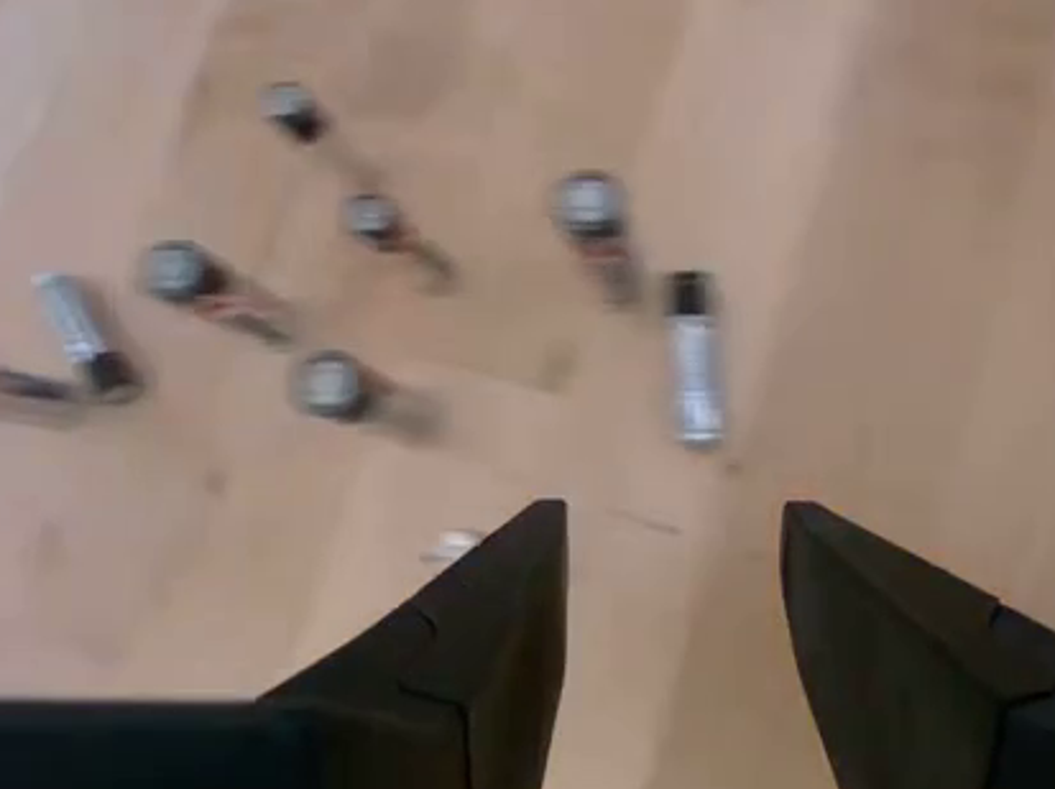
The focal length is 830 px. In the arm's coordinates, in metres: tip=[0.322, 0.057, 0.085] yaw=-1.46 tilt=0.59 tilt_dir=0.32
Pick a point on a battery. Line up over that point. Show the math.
Battery: pixel (185, 277)
Spot straight below the gripper: (706, 568)
Offset right in the image ~ -0.110 m
Offset up in the image ~ 0.062 m
Image right, in the arm's axes = (cos(yaw), sin(yaw)) = (cos(-1.46), sin(-1.46)) = (0.111, -0.994)
Image up, in the arm's axes = (-sin(yaw), cos(yaw)) = (0.994, 0.111)
Move = offset right * image right + offset up * image up = -0.110 * (0.111, -0.994) + 0.062 * (0.994, 0.111) = (0.049, 0.116) m
New position = tip + move = (0.322, 0.057) + (0.049, 0.116) = (0.371, 0.173) m
Length of the move = sqrt(0.049**2 + 0.116**2) = 0.126 m
Lined up already (within 0.02 m)? 0.126 >= 0.02, so no
